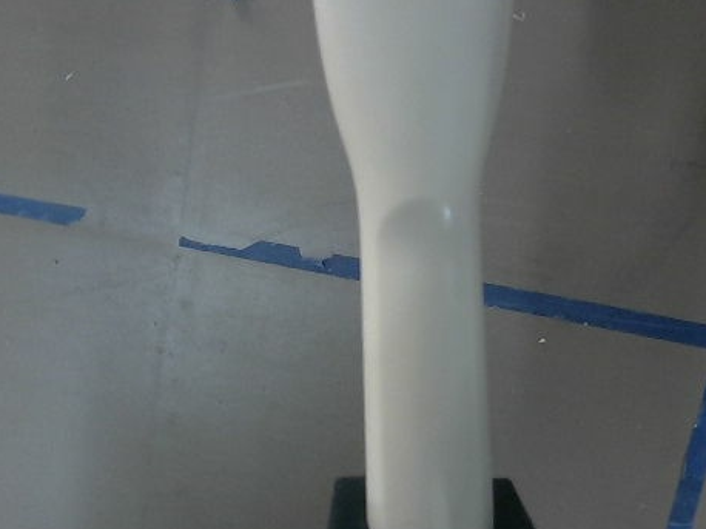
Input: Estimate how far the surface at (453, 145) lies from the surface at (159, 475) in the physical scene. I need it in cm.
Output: Approx. 28.6 cm
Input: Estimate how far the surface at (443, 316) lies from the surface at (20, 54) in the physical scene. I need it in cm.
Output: Approx. 30.5 cm
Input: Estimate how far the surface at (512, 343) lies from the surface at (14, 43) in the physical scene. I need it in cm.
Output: Approx. 27.8 cm
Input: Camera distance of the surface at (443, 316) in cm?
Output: Approx. 13.3 cm
